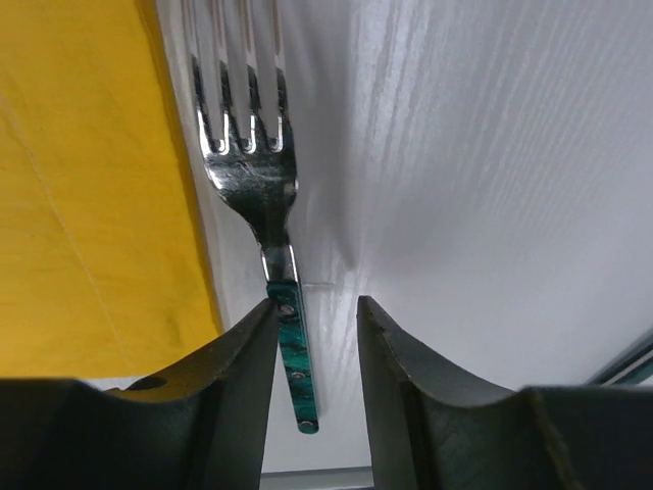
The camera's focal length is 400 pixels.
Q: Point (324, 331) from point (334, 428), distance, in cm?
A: About 9.0 cm apart.
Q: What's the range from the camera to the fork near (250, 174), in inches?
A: About 4.5 in from the camera.
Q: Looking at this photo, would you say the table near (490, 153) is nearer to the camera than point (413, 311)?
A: Yep.
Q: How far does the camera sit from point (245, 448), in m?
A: Estimated at 0.084 m.
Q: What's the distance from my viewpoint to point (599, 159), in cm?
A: That's 13.1 cm.
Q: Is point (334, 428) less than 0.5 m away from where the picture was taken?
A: Yep.
